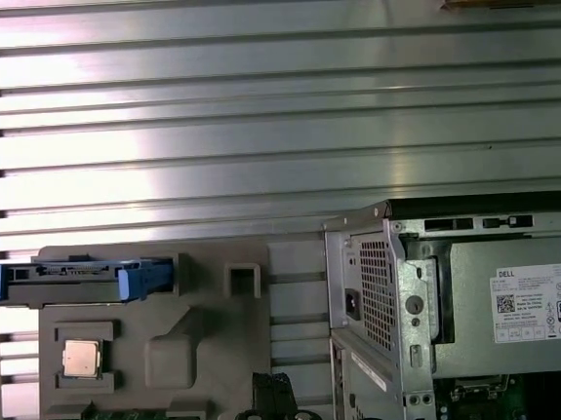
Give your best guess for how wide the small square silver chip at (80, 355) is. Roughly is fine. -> It measures about 0.03 metres.
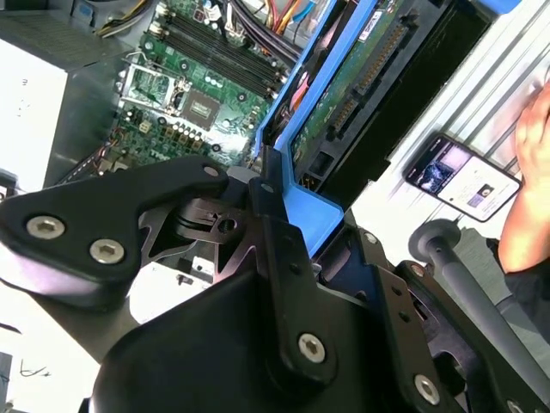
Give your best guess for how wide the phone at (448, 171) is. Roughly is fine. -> It measures about 0.08 metres.
